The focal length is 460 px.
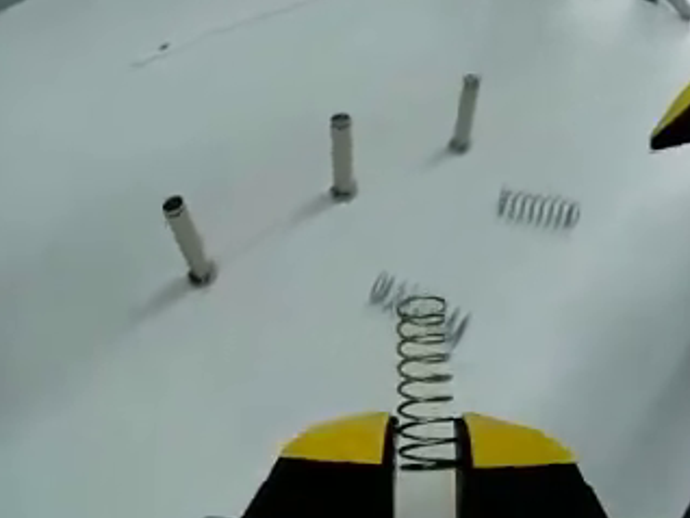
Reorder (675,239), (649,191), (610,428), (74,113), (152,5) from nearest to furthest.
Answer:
(610,428), (675,239), (649,191), (74,113), (152,5)

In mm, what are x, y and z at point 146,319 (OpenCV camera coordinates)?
(-113, 36, 241)

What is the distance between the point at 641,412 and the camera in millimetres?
189

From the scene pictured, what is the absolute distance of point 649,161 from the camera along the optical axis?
0.307 metres

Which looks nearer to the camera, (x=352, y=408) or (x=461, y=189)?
(x=352, y=408)

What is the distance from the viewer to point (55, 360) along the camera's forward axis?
0.736 feet

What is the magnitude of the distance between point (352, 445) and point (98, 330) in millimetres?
204

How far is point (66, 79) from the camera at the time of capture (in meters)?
0.425

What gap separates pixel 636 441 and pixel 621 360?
47 millimetres

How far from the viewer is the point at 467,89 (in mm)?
278

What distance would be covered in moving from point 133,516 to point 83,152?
0.941 ft

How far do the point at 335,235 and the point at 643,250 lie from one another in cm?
19.9

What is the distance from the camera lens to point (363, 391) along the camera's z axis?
8.39 inches

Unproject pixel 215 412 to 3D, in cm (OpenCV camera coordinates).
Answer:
(-6.4, 7.5, 20.8)

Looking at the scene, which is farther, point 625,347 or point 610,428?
point 625,347

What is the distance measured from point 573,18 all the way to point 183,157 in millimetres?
515

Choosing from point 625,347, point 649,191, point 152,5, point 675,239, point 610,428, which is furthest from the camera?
point 152,5

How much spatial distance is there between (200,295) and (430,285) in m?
0.128

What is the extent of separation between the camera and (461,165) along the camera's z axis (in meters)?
0.307

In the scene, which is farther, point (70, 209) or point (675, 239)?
point (70, 209)

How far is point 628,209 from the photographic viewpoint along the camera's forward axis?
0.275 m

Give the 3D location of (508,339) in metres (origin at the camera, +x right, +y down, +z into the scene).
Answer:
(0.083, 0.043, 0.225)

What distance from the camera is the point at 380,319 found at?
23.7 cm
